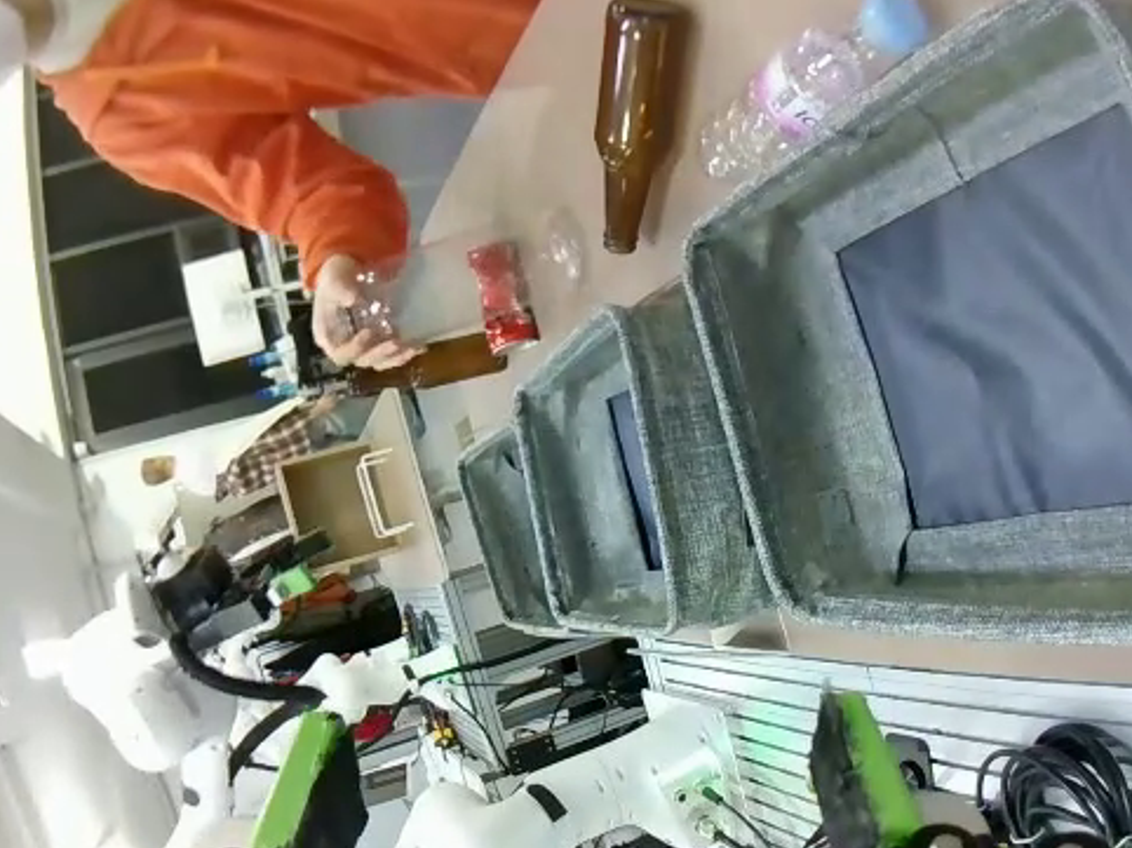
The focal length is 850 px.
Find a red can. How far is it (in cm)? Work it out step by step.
Location: (510, 327)
Edge pixels: (490, 245), (517, 350)
Span in pixels = sqrt((517 - 490)^2 + (350 - 245)^2) = 108 px
Physical span ≈ 11.7 cm
Depth = focal length * physical span / span in pixels = 850 * 11.7 / 108 = 92.1 cm
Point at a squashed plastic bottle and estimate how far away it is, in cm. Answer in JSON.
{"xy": [820, 69], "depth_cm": 36.1}
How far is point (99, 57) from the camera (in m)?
0.643
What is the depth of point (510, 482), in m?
1.081
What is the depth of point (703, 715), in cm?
104.9
